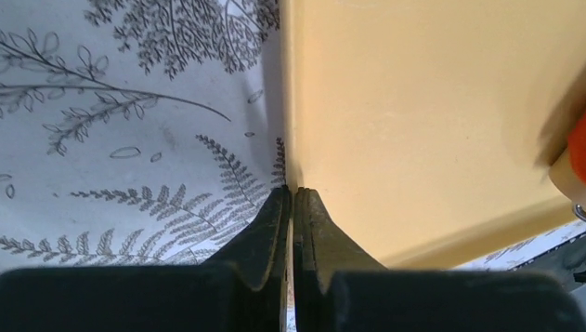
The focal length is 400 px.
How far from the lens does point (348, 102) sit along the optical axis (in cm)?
14.1

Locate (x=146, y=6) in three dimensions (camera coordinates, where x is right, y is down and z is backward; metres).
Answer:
(-0.037, -0.040, -0.099)

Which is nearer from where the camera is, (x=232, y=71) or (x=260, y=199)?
(x=232, y=71)

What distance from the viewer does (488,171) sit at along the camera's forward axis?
0.658ft

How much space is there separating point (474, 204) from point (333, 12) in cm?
14.8

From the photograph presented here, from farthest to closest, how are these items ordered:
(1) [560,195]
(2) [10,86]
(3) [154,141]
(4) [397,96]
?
(1) [560,195] > (4) [397,96] > (3) [154,141] > (2) [10,86]

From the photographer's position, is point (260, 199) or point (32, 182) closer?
point (32, 182)

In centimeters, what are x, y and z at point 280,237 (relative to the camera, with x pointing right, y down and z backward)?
(-0.3, 1.7, -9.6)

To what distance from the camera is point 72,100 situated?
0.108 m

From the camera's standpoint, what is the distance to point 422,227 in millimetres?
212

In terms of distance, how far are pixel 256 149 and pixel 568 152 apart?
161 millimetres

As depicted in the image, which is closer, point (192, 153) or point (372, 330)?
point (372, 330)

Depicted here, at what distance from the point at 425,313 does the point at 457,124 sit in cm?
15.3

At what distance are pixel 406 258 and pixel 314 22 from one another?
0.515ft

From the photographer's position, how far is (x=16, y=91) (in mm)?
102

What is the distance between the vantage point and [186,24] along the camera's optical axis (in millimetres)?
105

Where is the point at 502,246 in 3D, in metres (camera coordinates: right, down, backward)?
(0.133, 0.051, -0.251)

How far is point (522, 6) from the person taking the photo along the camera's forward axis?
0.140m

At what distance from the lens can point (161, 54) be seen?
108 millimetres

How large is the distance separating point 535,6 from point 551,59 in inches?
1.29

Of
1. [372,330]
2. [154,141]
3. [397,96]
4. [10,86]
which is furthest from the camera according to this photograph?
[397,96]

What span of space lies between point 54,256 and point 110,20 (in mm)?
89

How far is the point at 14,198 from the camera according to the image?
12.2cm
